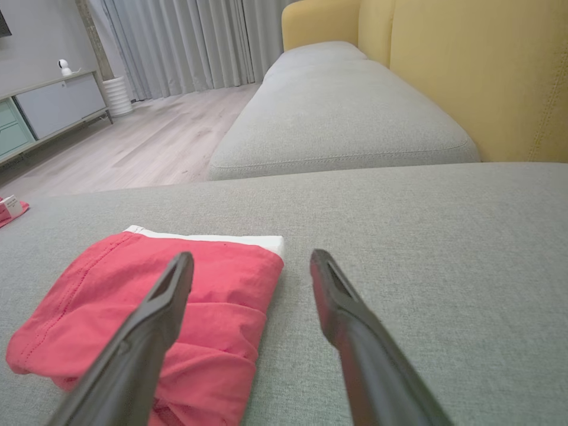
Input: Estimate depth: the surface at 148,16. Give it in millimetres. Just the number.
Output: 3304
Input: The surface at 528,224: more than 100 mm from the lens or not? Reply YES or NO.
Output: YES.
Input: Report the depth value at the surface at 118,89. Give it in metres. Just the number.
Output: 2.961
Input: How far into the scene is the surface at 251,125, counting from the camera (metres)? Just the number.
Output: 0.756
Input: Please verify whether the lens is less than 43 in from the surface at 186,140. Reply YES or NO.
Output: NO.
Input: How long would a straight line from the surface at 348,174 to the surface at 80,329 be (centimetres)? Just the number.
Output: 36.6
